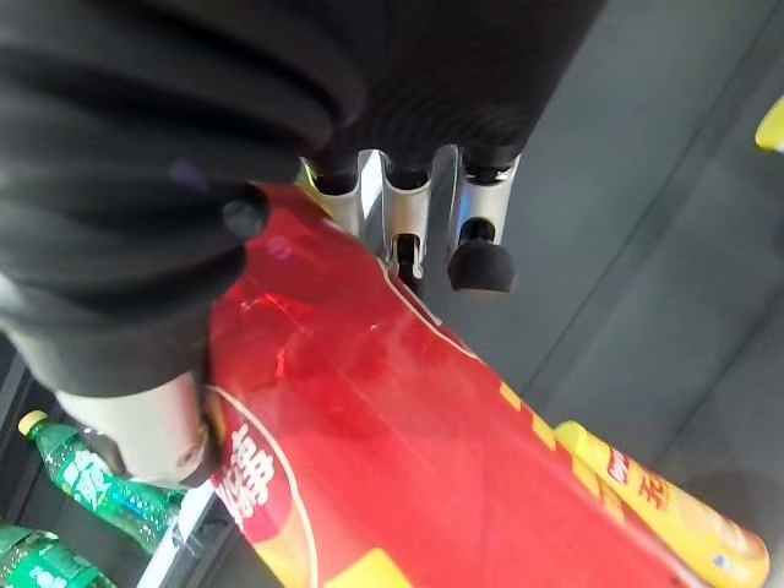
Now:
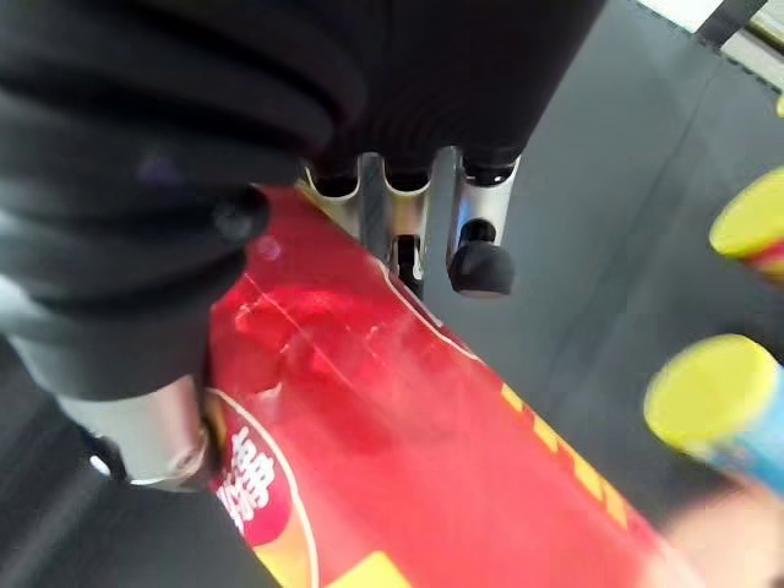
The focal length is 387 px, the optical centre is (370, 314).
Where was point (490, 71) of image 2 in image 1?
on the gripper
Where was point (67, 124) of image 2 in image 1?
on the gripper
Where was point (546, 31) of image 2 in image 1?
on the gripper
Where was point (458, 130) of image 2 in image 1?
on the gripper
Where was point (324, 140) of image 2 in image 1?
on the gripper
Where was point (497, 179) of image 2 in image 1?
on the gripper
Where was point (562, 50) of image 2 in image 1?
on the gripper
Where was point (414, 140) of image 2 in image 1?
on the gripper
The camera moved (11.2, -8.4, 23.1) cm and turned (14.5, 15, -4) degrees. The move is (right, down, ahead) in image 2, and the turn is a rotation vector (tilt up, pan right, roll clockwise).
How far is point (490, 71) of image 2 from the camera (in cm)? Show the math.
In image 1: it moves with the camera, so can't triangulate
Estimated depth ≈ 6.9 cm
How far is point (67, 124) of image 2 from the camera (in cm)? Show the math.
In image 1: it moves with the camera, so can't triangulate
Estimated depth ≈ 3.9 cm
